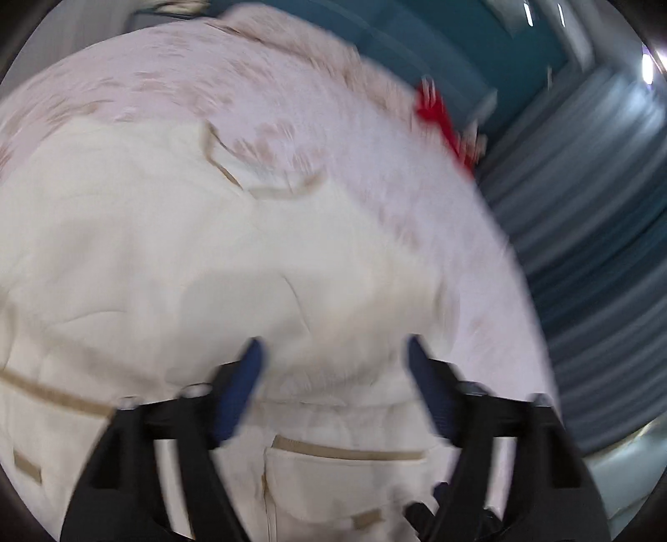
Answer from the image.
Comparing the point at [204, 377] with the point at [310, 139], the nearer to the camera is the point at [204, 377].
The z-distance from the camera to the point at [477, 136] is 1661 mm.
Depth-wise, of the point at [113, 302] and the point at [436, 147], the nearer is the point at [113, 302].
